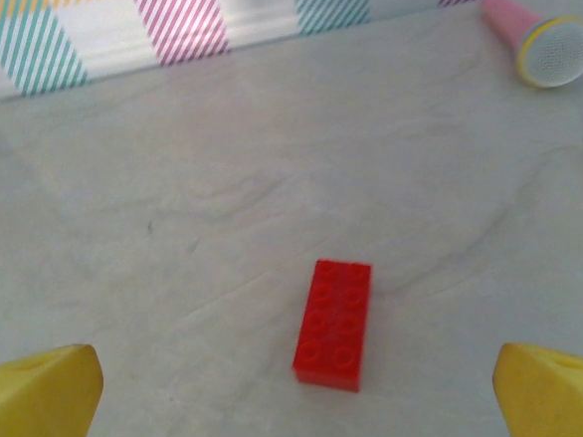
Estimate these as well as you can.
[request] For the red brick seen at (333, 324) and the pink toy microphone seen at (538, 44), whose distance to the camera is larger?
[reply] The pink toy microphone
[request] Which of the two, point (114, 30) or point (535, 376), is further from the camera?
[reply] Point (114, 30)
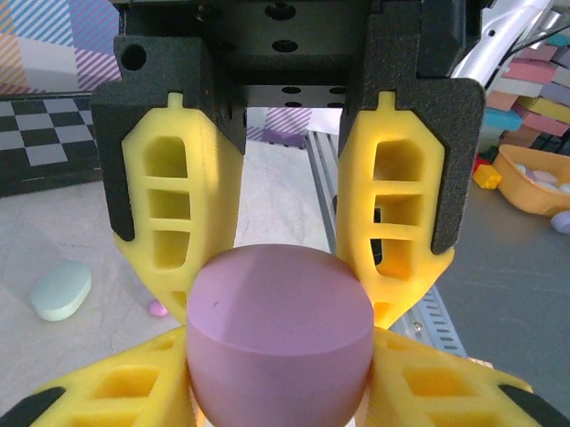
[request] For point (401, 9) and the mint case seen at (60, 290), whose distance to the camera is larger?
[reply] The mint case seen at (60, 290)
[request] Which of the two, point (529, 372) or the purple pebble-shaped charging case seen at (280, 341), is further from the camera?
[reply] Point (529, 372)
